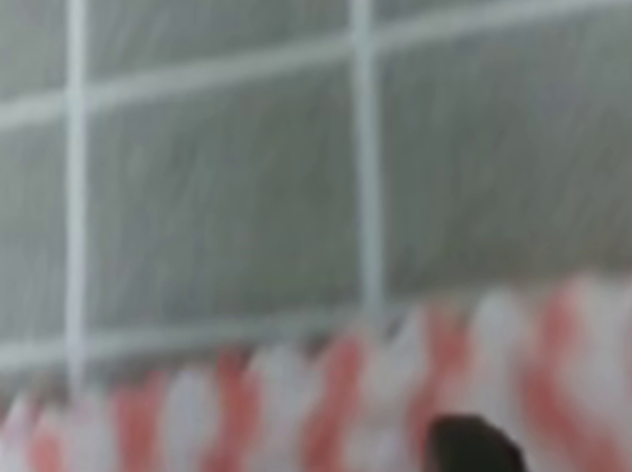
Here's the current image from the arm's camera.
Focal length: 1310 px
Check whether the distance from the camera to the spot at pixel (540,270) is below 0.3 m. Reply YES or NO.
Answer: YES
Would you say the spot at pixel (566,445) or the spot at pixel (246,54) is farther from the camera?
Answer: the spot at pixel (246,54)
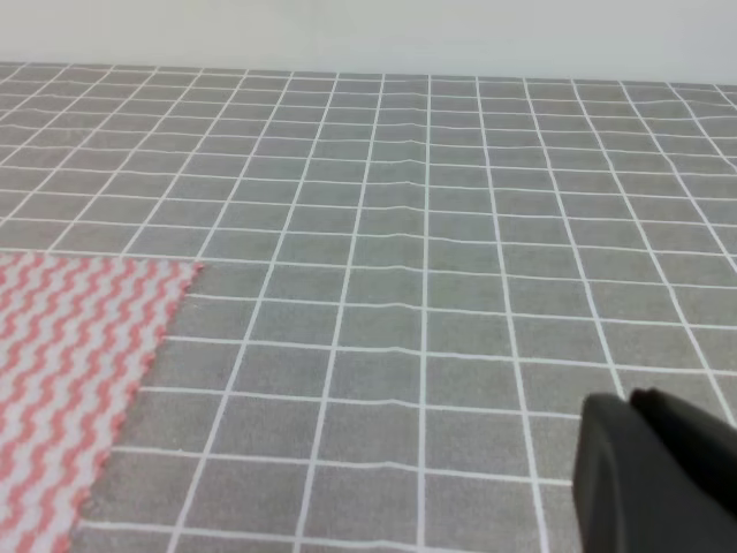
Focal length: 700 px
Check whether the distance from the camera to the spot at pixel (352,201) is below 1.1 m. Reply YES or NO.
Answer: YES
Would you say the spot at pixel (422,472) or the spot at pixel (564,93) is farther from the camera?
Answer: the spot at pixel (564,93)
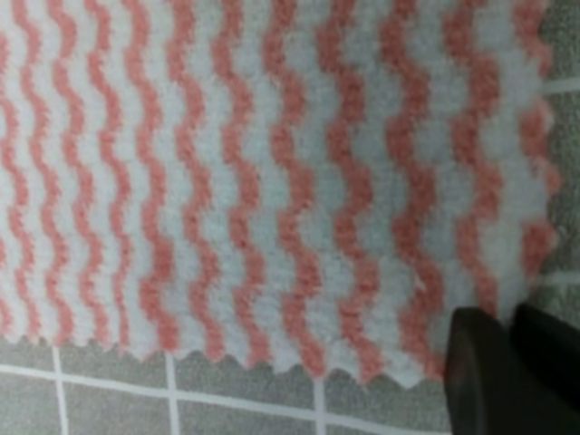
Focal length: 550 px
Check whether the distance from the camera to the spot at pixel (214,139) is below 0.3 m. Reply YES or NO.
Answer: YES
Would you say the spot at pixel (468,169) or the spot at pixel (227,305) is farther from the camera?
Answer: the spot at pixel (227,305)
